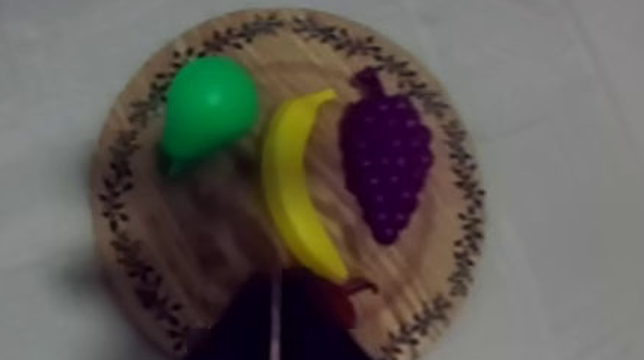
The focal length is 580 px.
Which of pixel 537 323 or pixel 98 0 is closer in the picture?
pixel 98 0

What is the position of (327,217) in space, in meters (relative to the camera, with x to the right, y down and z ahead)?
(0.004, 0.028, 0.436)

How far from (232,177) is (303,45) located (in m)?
0.12

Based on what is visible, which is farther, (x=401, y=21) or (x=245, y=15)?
(x=401, y=21)

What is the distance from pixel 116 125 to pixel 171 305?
0.448 feet

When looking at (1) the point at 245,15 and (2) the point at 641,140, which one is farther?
(2) the point at 641,140

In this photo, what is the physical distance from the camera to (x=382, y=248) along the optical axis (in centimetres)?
44.1

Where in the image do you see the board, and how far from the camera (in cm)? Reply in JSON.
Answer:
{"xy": [214, 234], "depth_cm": 41.2}

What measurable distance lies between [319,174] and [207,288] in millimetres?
121

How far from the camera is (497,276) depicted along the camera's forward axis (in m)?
0.47

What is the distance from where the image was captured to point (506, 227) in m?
0.48

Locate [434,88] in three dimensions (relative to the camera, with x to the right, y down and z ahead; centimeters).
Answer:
(9.4, -7.7, 47.3)

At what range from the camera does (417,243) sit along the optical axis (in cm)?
44.5

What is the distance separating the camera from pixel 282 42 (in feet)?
1.47

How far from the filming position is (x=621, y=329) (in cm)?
49.1

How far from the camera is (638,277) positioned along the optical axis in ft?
1.67

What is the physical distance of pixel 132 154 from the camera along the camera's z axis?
401 mm

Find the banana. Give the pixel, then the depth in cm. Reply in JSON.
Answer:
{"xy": [296, 205], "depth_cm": 39.9}

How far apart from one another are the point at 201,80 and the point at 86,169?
4.32 inches
